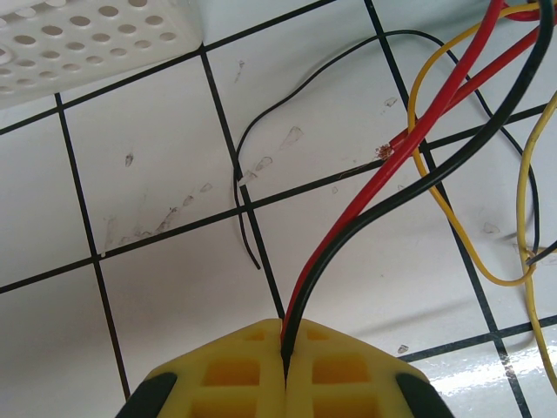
The surface at (x=77, y=213) appears at a camera distance of 21.1 cm.
The depth of the surface at (x=536, y=125) is 17.1 cm.
The straight-line distance between the surface at (x=322, y=102) and the surface at (x=77, y=213) is 16.2 cm.
From the lens, the surface at (x=322, y=102) is about 19.2 cm away.
The estimated distance from the surface at (x=54, y=61) to the surface at (x=404, y=74) is 18.9 cm.
